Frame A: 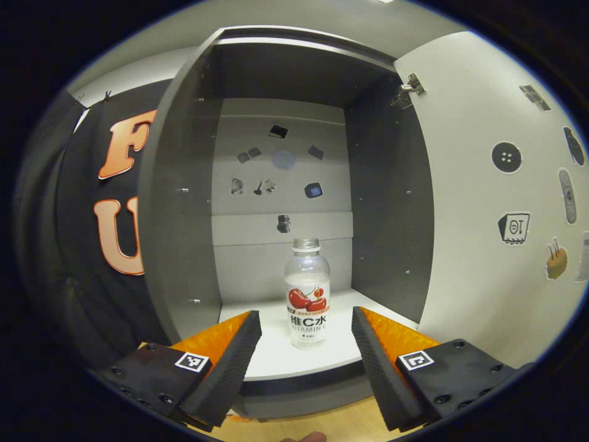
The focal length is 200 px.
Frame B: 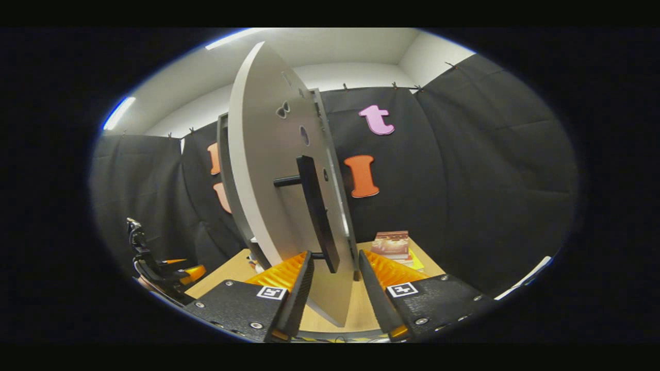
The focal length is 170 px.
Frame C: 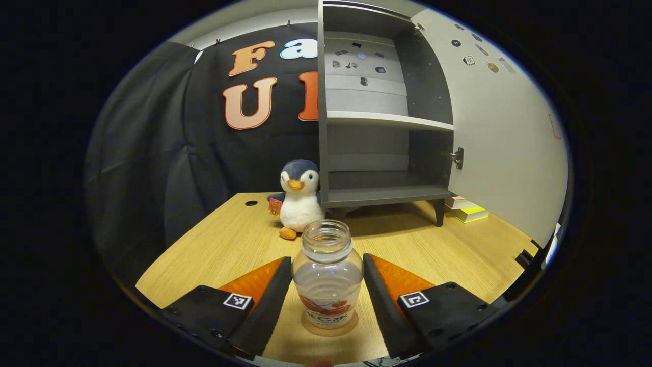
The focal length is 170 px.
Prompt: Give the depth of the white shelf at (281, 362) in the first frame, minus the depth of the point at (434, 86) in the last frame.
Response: -0.124 meters.

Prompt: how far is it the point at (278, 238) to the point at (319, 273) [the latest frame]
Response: 0.344 meters.

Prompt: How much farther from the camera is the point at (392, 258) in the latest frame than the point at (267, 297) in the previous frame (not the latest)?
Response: 0.257 meters.

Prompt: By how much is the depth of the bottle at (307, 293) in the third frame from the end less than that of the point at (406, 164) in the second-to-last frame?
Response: 0.685 meters.

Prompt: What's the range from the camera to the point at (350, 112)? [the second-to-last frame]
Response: 0.921 meters.

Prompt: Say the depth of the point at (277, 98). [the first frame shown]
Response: 0.454 meters.

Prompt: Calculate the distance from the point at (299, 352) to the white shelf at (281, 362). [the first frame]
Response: 0.038 meters.

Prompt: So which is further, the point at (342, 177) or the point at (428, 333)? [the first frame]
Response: The point at (342, 177).

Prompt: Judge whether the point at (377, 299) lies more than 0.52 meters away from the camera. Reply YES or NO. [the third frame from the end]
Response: NO.

